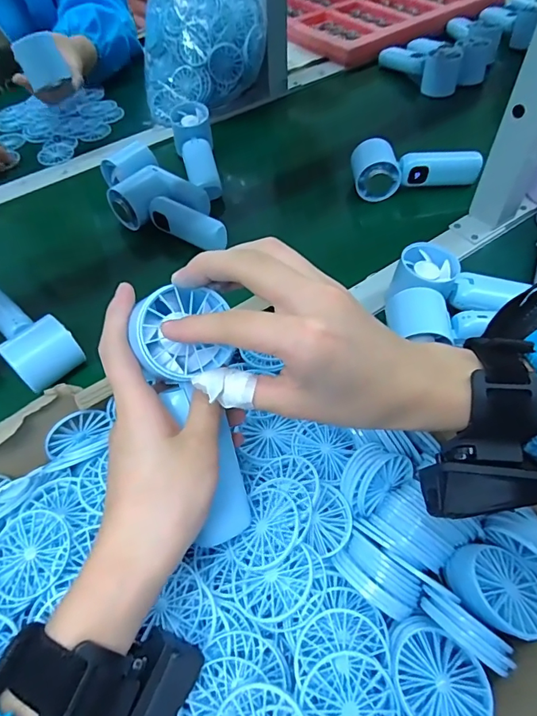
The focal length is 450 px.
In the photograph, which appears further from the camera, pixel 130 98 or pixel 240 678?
pixel 130 98

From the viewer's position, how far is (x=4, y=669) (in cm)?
17.9

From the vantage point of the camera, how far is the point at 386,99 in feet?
2.574

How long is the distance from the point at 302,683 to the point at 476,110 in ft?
2.620

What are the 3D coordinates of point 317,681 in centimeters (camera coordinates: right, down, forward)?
(2.5, 16.7, 23.3)

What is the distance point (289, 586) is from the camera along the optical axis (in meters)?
0.263

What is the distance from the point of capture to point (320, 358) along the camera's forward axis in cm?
20.7

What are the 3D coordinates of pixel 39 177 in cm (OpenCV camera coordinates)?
(-31.8, -25.1, 63.1)

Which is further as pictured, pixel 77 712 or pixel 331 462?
pixel 331 462

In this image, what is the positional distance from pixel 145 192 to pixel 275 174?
1.090ft

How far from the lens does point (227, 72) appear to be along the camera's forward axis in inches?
25.86

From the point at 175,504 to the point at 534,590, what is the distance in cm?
22.3

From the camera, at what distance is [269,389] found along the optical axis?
9.17 inches

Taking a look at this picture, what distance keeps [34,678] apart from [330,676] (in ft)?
0.467

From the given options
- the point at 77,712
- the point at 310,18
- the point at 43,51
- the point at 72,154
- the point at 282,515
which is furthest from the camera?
the point at 310,18

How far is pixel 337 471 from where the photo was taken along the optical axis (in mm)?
319

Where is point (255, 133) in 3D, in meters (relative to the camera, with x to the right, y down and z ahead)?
(-0.022, -0.385, 0.779)

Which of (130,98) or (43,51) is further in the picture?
(130,98)

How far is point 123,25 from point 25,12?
163 mm

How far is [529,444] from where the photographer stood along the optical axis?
24.2cm

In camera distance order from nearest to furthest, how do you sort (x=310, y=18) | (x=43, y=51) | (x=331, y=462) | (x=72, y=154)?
(x=331, y=462), (x=43, y=51), (x=72, y=154), (x=310, y=18)

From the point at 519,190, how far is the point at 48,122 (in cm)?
68.1

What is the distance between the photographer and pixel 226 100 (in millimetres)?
694
